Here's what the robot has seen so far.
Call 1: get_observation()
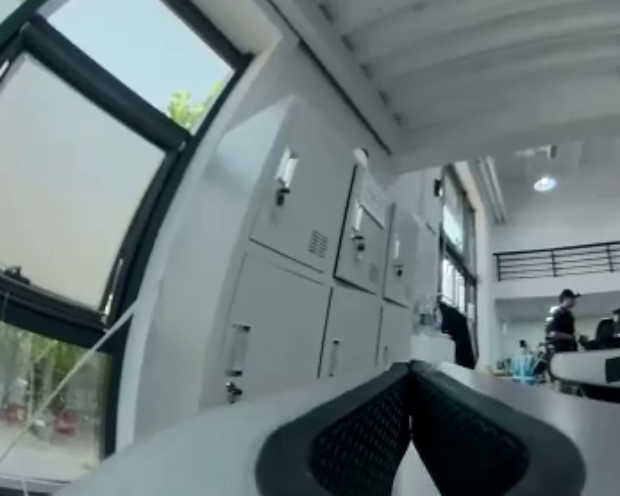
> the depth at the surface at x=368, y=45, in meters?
The surface at x=368, y=45 is at a depth of 1.46m.
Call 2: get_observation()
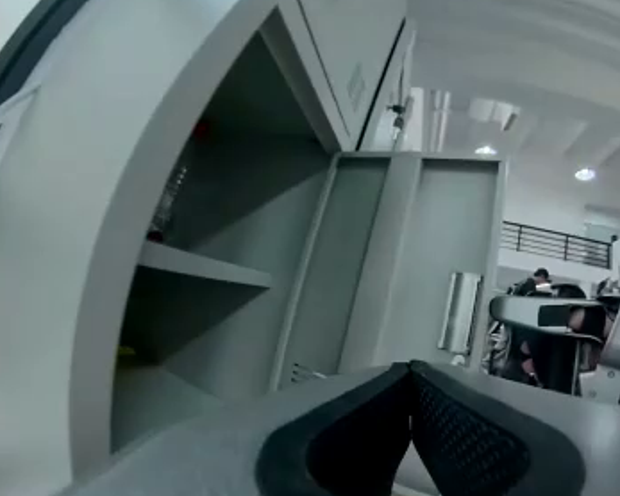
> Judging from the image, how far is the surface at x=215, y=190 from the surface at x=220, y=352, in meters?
A straight line from the surface at x=215, y=190 to the surface at x=220, y=352 would be 0.28m long.
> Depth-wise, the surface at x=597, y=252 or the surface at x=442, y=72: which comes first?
Comparing the surface at x=597, y=252 and the surface at x=442, y=72, the smaller distance from the camera belongs to the surface at x=442, y=72.
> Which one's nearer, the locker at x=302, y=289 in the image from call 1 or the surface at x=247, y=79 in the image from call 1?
Weighing the locker at x=302, y=289 in the image from call 1 against the surface at x=247, y=79 in the image from call 1 for camera distance, the nearer is the locker at x=302, y=289 in the image from call 1.
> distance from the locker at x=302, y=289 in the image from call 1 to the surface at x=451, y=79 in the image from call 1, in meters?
The direct distance between the locker at x=302, y=289 in the image from call 1 and the surface at x=451, y=79 in the image from call 1 works out to 1.74m.
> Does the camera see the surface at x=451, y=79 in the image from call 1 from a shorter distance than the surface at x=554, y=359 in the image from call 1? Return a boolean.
False
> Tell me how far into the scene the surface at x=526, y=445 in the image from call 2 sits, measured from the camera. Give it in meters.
From the lens, the surface at x=526, y=445 in the image from call 2 is about 0.04m away.
